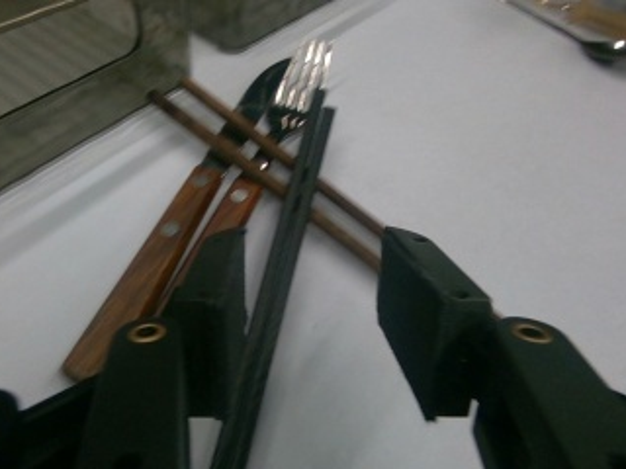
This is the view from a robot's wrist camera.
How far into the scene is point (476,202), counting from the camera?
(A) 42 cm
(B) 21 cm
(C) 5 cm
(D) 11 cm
(B) 21 cm
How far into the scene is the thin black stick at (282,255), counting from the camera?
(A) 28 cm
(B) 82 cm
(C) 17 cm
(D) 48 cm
(C) 17 cm
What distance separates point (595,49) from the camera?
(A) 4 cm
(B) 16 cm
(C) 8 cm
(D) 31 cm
(D) 31 cm
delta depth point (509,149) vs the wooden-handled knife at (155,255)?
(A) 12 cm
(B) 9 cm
(B) 9 cm
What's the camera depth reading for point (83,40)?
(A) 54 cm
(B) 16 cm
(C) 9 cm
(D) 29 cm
(B) 16 cm
